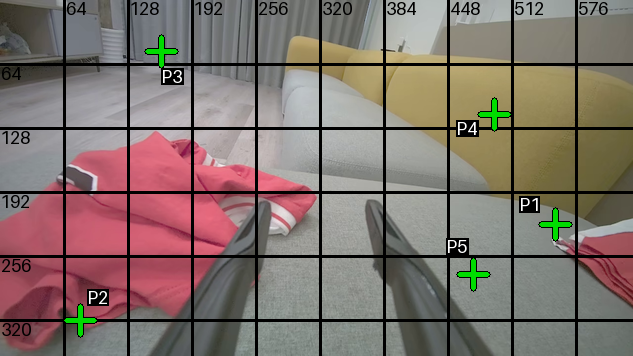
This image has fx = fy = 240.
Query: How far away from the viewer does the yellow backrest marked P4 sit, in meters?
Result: The yellow backrest marked P4 has a depth from the camera of 0.75m.
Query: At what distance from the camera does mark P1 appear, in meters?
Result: Mark P1 sits 0.41m from the camera.
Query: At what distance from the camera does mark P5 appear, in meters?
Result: The camera depth at mark P5 is 0.23m.
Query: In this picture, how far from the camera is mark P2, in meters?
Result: The camera is separated from mark P2 by 0.13m.
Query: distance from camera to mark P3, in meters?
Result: Mark P3 has a depth from the camera of 2.96m.
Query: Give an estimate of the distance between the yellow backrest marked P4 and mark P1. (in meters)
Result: In the real scene, the yellow backrest marked P4 and mark P1 are separated by 0.47m, point to point.
